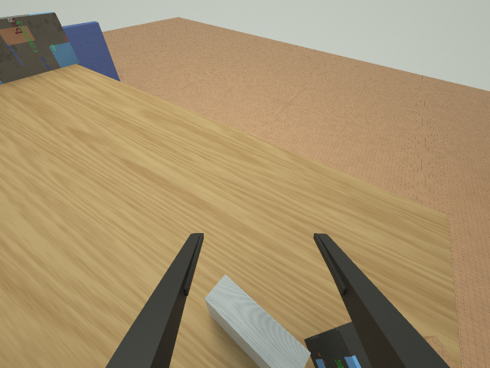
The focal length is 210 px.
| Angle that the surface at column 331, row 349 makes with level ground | 90° |
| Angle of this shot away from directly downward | 42° |
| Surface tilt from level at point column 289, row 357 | 0° |
